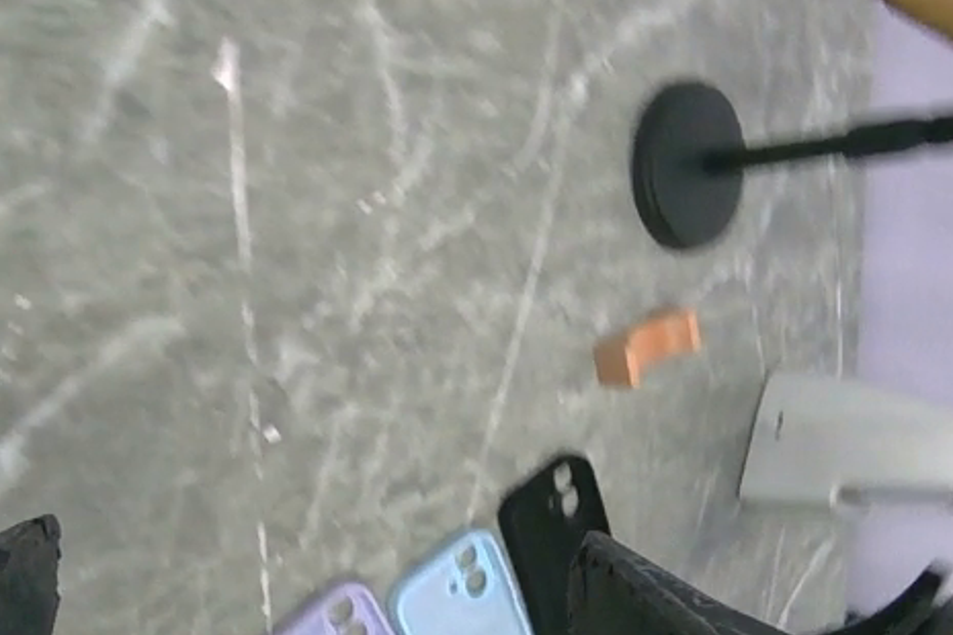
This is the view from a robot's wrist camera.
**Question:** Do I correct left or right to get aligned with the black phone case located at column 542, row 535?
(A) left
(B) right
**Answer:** (B) right

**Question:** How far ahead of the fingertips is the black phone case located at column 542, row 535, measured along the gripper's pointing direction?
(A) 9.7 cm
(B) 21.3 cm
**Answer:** (B) 21.3 cm

